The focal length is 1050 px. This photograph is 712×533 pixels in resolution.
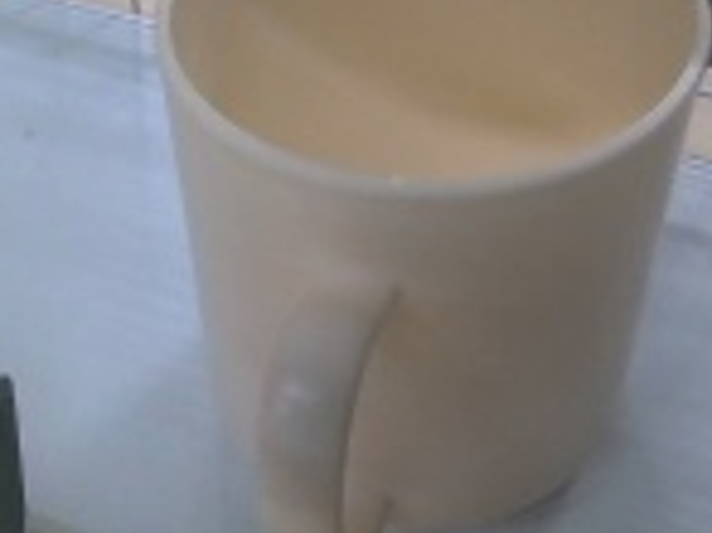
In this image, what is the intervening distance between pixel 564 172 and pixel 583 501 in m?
0.09

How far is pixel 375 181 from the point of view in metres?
0.13

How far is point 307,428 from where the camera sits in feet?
0.43

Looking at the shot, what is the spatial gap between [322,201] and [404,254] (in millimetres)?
13

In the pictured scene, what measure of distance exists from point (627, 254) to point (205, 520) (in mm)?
97

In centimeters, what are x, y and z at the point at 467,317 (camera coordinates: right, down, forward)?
(1.6, 0.7, 14.8)

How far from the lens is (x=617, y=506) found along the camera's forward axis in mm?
202

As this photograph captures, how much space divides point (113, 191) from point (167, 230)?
0.02 metres

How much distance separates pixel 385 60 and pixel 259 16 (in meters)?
0.03

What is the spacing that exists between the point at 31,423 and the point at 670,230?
0.15m

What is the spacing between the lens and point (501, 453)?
176 mm

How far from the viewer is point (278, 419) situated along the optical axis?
0.13 meters

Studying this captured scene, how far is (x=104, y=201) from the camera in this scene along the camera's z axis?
10.52 inches

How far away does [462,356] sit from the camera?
154 mm

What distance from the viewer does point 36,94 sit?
0.30m

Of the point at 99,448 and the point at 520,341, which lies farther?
the point at 99,448

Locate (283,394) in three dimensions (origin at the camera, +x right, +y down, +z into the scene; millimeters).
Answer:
(-9, 16, 132)

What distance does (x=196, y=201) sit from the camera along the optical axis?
0.16 meters

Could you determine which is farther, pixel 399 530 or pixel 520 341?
pixel 399 530

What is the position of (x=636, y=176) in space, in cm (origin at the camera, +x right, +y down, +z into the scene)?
(3.8, -1.2, 14.4)
